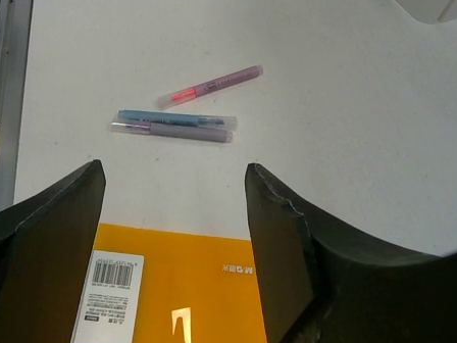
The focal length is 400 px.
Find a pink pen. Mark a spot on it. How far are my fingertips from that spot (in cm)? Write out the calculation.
Where the fingertips would meet: pixel (174, 173), depth ≈ 14.9 cm
Pink pen: pixel (253, 71), depth ≈ 43.6 cm
Ahead = object depth − fingertip depth = 43.6 − 14.9 = 28.7 cm
Right of the fingertips ≈ 7.4 cm
Down from the fingertips ≈ -7.8 cm
Distance = √(ahead² + right² + down²) = √(28.7² + 7.4² + (-7.8)²) = 30.6 cm
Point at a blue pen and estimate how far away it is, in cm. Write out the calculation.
Location: (164, 117)
Edge pixels: (118, 116), (235, 123)
Apparent size = √((235 − 118)² + (123 − 116)²) = 117 px
Actual size ≈ 11.9 cm
Depth = focal length × actual size ÷ apparent size = 400 × 11.9 ÷ 117 = 40.7 cm
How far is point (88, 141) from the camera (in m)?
0.395
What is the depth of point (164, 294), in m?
0.313
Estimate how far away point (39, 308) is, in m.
0.089
